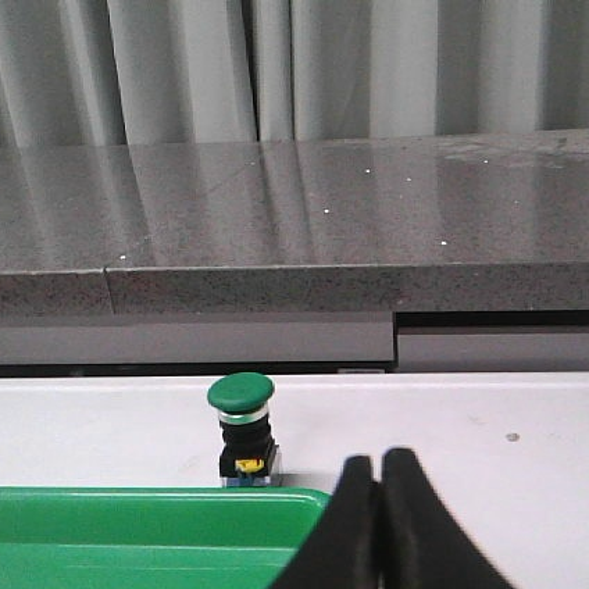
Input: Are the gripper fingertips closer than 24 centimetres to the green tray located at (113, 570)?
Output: No
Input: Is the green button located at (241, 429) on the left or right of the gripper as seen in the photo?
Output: Left
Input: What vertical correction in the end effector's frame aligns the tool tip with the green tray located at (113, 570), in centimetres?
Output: Down: 19 centimetres
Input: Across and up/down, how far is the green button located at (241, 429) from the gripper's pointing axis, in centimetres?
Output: Left: 8 centimetres; down: 13 centimetres
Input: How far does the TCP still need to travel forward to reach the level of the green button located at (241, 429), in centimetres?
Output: 25 centimetres
